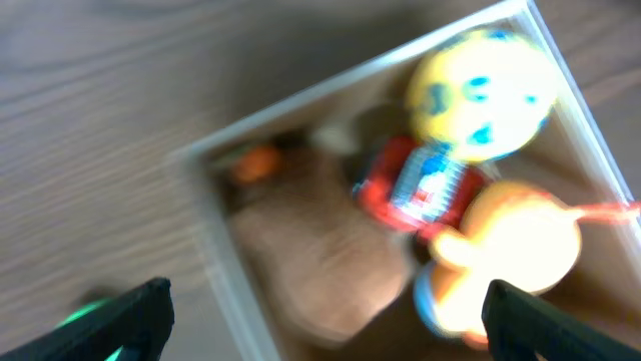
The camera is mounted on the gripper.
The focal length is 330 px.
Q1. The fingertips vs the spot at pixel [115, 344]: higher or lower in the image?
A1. Higher.

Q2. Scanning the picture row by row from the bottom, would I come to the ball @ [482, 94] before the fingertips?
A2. No.

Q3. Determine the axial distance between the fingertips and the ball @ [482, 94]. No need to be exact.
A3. 0.08m.

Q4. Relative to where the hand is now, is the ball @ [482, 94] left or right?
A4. Right.

